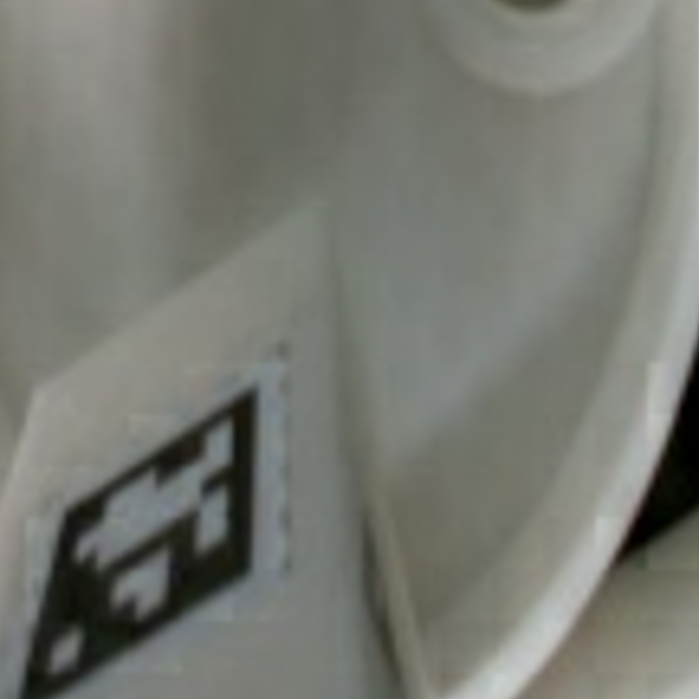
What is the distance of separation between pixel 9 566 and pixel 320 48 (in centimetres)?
6.1

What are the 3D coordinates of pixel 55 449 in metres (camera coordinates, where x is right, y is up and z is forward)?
(-0.031, -0.006, 0.105)

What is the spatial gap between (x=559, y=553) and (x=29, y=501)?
0.061 meters

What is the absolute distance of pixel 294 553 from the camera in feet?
0.256

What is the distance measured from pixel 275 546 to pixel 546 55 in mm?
52

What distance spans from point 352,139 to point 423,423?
23 mm

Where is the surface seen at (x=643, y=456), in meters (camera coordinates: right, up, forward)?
(0.033, -0.007, 0.119)

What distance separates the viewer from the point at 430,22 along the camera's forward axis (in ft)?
0.433

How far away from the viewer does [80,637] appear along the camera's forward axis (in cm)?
8.3

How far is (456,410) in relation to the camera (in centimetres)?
13.5

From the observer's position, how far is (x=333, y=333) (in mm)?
97

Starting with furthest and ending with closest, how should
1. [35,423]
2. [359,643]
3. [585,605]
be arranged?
[585,605]
[35,423]
[359,643]

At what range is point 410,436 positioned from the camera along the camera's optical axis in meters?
0.136

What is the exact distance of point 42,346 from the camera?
0.440ft

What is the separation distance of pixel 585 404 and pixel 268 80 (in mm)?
47

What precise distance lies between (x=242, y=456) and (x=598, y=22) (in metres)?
0.050

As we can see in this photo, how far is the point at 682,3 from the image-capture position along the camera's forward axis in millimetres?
116

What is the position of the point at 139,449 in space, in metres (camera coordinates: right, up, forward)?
(-0.021, -0.006, 0.099)

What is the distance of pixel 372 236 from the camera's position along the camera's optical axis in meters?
0.135

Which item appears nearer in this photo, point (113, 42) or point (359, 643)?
point (359, 643)

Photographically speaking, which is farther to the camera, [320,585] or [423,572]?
[423,572]

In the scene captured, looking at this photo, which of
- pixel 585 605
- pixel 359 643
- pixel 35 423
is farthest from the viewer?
pixel 585 605

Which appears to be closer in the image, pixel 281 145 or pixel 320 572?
pixel 320 572
